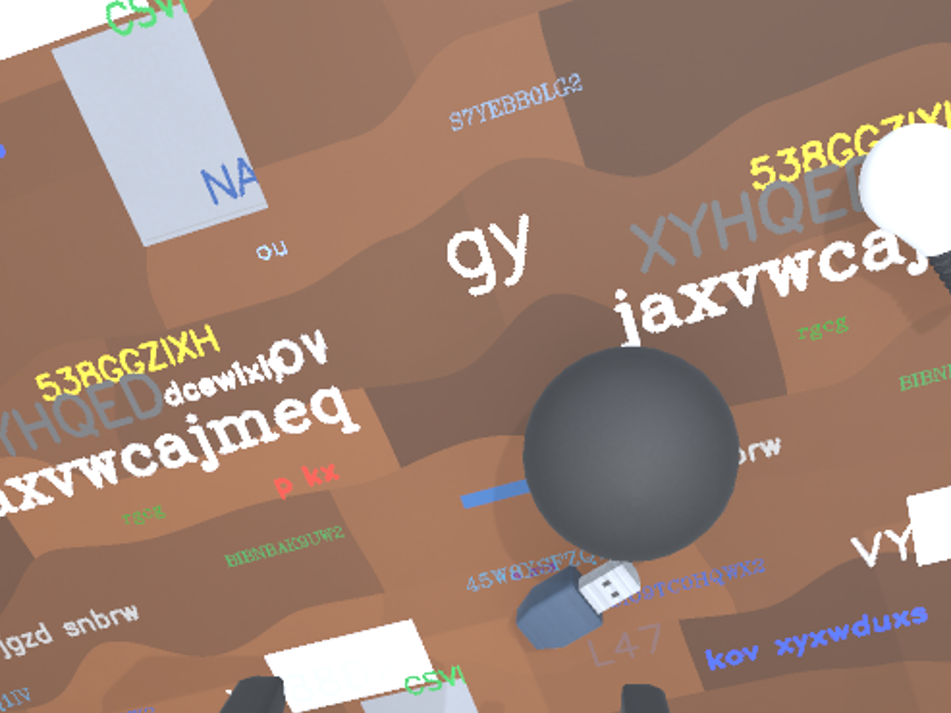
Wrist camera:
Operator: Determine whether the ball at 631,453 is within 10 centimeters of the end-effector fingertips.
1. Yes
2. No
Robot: 1
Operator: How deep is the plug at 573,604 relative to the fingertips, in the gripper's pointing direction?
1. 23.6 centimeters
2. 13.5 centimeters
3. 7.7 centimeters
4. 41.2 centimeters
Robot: 3
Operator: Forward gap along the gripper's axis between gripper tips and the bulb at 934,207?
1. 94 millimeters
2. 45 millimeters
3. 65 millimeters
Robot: 3
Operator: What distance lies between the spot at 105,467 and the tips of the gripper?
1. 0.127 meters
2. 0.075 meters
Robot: 1
